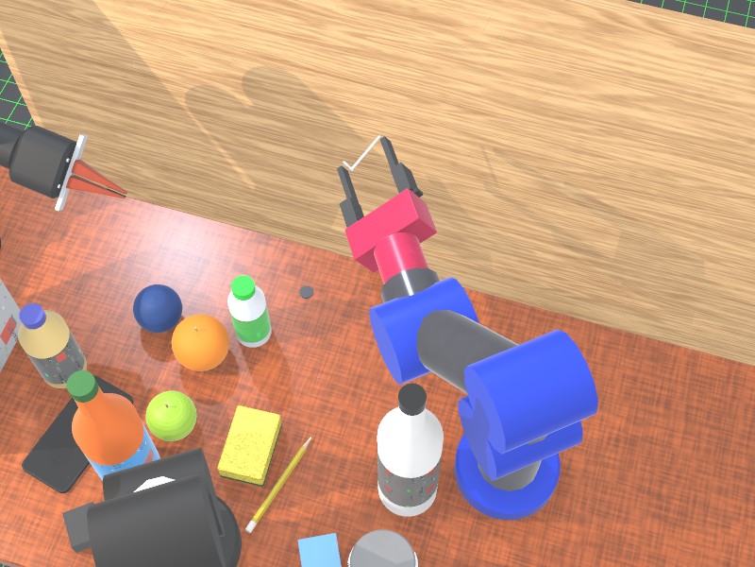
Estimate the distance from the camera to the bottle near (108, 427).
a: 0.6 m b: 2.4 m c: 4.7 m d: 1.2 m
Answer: d
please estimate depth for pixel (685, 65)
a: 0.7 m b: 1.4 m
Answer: b
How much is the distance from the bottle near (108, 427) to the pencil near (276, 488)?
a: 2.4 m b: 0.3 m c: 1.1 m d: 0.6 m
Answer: b
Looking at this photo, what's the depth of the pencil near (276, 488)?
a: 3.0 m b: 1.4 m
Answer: b
